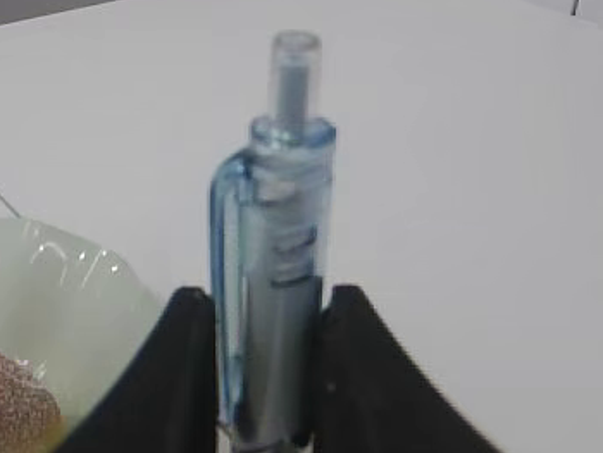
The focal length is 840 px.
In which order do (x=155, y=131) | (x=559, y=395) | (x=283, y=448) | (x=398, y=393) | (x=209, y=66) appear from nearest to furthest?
(x=398, y=393) → (x=283, y=448) → (x=559, y=395) → (x=155, y=131) → (x=209, y=66)

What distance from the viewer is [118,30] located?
0.781 m

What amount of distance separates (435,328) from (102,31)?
47.8 cm

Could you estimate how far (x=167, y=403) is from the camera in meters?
0.088

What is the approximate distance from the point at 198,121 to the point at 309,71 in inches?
21.03

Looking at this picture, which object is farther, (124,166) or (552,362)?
(124,166)

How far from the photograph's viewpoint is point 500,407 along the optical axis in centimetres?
40.3

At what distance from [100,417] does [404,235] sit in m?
0.437

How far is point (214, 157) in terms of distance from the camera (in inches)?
22.91

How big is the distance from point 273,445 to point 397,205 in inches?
17.01

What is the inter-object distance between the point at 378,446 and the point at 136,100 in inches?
23.60

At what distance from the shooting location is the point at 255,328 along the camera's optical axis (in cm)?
10.9

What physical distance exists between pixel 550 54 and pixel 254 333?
28.31 inches

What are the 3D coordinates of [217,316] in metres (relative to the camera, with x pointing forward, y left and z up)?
(0.112, 0.011, -0.012)

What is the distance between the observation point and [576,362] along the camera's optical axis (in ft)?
1.410

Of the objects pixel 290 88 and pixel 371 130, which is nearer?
pixel 290 88

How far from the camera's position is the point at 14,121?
0.615 m

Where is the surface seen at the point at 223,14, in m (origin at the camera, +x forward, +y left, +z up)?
(0.826, 0.078, 0.211)

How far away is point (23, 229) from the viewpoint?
0.410 m

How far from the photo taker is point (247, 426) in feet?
0.381

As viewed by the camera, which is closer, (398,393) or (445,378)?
(398,393)

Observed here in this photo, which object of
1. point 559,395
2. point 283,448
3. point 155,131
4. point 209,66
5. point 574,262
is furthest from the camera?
point 209,66

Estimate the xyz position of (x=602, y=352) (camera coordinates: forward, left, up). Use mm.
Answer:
(438, -149, -61)
